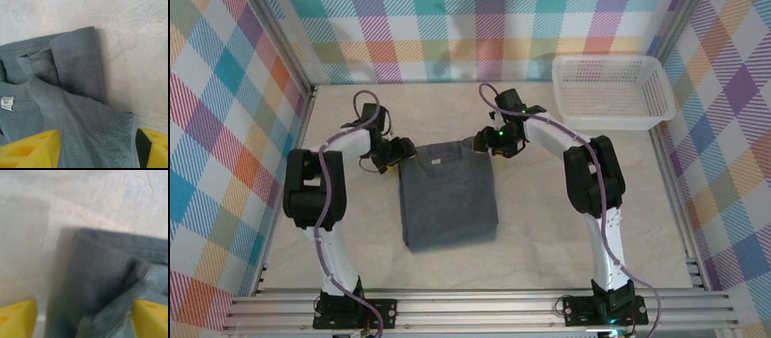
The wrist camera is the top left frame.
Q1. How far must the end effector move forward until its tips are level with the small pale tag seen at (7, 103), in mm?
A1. 82 mm

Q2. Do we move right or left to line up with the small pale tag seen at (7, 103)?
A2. Left

